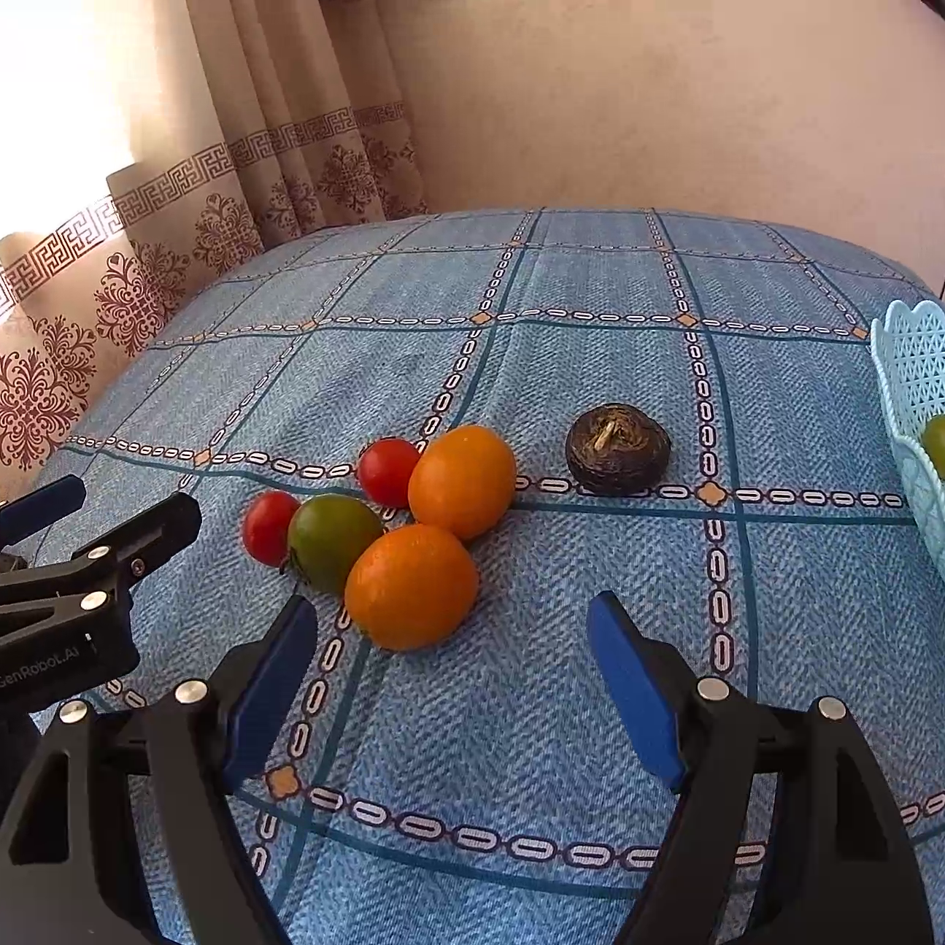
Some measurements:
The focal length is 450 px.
True or false: from the camera, it is false that the orange seen at (413, 584) is right of the red tomato seen at (267, 518)? Answer in JSON. -> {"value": "false"}
After flipping this image so top swaps with bottom, is the red tomato seen at (267, 518) on the left or right? Answer in JSON. -> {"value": "left"}
